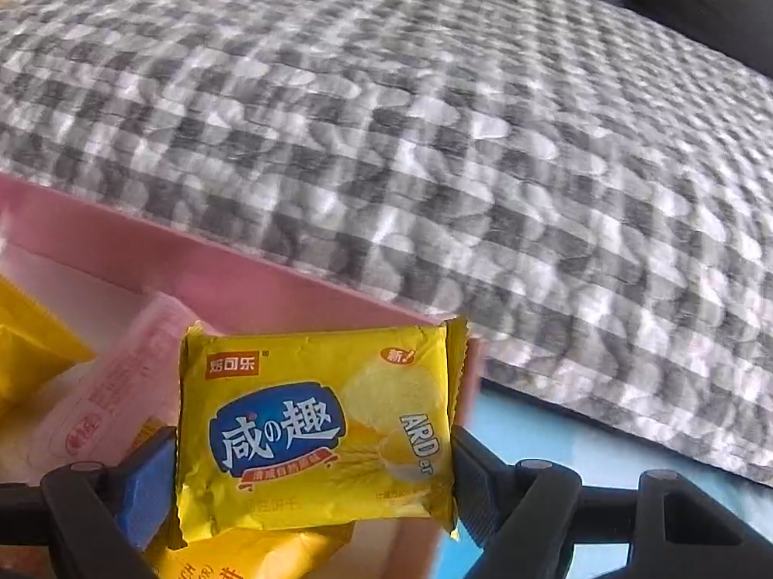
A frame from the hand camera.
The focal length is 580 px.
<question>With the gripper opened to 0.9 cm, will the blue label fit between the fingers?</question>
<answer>no</answer>
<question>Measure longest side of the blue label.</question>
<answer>3.1 cm</answer>
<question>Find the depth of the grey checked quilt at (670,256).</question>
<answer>22.8 cm</answer>
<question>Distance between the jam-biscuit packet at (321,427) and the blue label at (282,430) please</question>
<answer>0.9 cm</answer>
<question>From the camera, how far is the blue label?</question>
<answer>12.8 cm</answer>
